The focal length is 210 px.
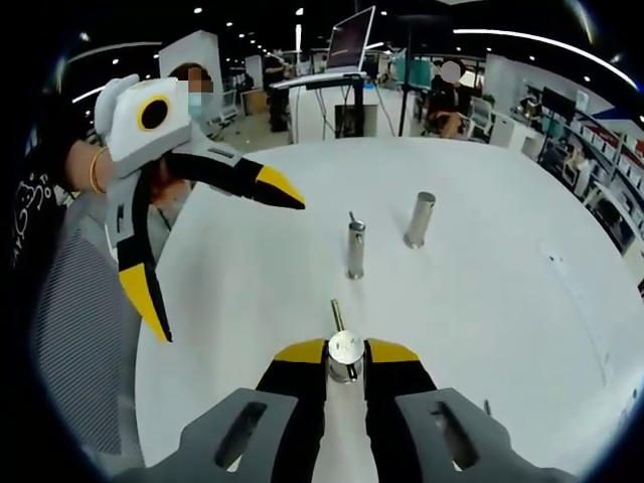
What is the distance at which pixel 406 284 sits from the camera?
0.662 ft

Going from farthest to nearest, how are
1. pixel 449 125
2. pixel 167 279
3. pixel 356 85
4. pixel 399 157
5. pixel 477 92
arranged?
pixel 477 92 → pixel 449 125 → pixel 356 85 → pixel 399 157 → pixel 167 279

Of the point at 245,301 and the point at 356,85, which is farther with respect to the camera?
the point at 356,85

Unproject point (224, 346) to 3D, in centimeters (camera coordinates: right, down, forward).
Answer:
(-9.9, 9.1, 15.7)

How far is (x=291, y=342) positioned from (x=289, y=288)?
0.184ft

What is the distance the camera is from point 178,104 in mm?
96

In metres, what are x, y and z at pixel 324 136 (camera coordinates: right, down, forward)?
(-0.104, -1.024, 1.816)

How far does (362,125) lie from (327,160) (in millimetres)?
486

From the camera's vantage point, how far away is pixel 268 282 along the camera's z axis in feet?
0.679

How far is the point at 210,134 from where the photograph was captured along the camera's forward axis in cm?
311.9

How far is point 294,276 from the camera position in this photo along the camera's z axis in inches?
8.35

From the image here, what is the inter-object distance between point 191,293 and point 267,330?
10.5 centimetres

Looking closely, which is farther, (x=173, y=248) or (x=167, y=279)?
(x=173, y=248)

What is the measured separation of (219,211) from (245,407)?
0.309m

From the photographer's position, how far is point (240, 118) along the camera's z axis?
3976 mm

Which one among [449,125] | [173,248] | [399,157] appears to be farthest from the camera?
[449,125]

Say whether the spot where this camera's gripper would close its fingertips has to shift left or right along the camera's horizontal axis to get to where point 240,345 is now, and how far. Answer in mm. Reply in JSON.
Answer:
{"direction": "left", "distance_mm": 87}

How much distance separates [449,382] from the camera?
130 millimetres

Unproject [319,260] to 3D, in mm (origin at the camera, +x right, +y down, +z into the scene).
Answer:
(-17, 15, 226)

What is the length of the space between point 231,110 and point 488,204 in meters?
4.138

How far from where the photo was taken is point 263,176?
159 mm

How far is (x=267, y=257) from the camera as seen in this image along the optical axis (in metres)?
0.230

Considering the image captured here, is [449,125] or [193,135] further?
[449,125]

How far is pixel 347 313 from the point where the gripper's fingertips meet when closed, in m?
0.058

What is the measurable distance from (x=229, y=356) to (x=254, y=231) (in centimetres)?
15.8

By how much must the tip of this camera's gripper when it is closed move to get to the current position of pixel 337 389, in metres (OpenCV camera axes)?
(-0.003, 0.048, 0.010)

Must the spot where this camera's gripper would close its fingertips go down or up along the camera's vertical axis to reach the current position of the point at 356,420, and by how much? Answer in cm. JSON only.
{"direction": "down", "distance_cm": 6.7}
